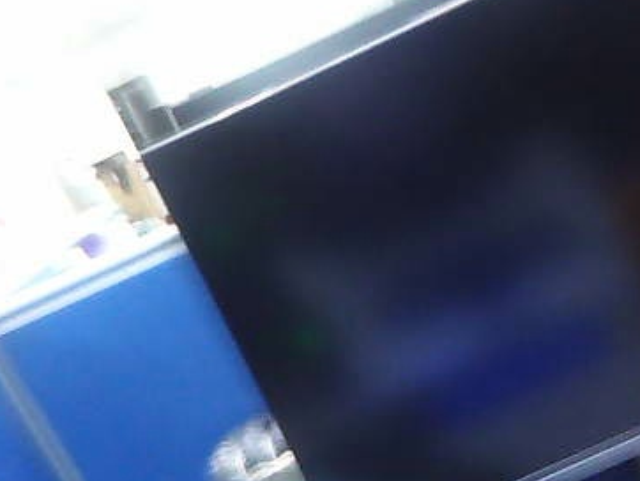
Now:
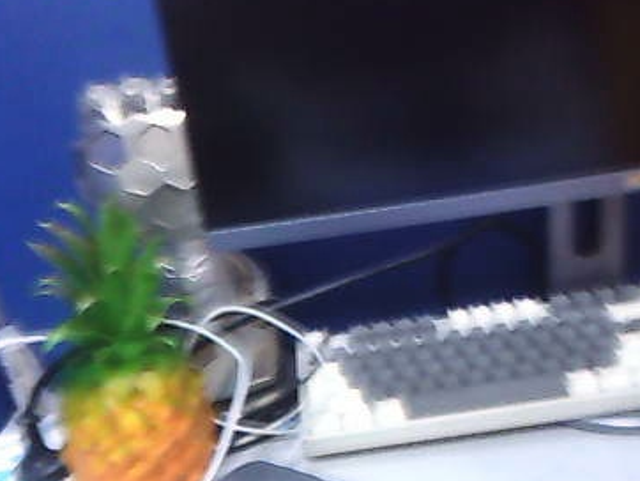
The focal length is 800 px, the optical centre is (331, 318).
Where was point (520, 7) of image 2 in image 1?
[561, 313]
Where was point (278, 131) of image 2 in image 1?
[386, 464]
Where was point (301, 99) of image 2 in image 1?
[399, 435]
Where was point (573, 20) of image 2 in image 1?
[609, 308]
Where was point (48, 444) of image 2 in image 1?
out of view
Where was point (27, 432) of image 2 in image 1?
out of view
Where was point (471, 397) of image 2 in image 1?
out of view
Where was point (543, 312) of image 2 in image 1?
out of view
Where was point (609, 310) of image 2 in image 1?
out of view
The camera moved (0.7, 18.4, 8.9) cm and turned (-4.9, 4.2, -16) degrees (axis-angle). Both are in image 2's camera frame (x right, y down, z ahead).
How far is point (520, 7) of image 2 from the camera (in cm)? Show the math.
In image 1: (561, 313)
Lens distortion: small
With the camera's turn undone = (561, 313) rotated by (4.9, -4.2, 16) degrees = (502, 301)
Shift in y = 301 - 7 = 294 px
Pixels from centre = 301 - 318 = -17 px
Depth = (focal length · move down - pixels from centre · move ahead) / shift = (800 · 18.4 - (-17) · 8.9) / 294 = (14720 - (-151.3)) / 294 = 14871.3 / 294 = 50.6 cm
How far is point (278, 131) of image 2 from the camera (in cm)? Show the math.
In image 1: (386, 464)
Lens distortion: small
With the camera's turn undone = (386, 464) rotated by (4.9, -4.2, 16) degrees = (295, 396)
Shift in y = 396 - 131 = 265 px
Pixels from centre = 396 - 318 = 78 px
Depth = (focal length · move down - pixels from centre · move ahead) / shift = (800 · 18.4 - 78 · 8.9) / 265 = (14720 - 694.2) / 265 = 14025.8 / 265 = 52.9 cm
